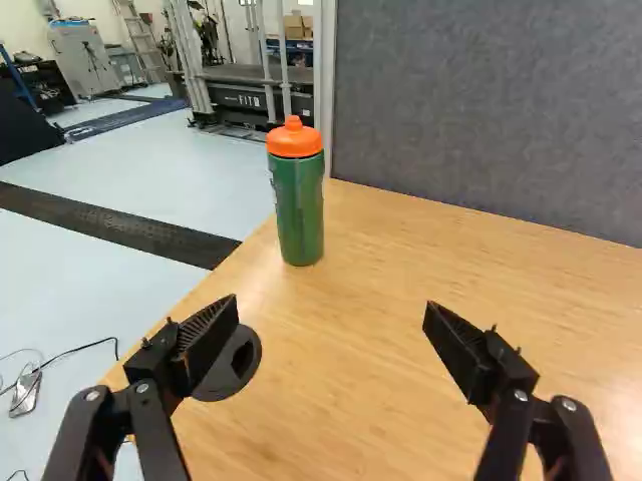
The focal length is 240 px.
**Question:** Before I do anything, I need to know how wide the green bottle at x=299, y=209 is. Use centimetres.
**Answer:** 6.5 cm

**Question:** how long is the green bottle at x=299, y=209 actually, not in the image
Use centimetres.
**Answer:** 22.3 cm

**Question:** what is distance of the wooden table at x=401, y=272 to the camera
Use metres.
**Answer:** 0.412 m

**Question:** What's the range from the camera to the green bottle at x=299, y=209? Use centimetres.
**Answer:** 33.1 cm

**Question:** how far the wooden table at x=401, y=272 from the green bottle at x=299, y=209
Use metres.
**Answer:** 0.207 m

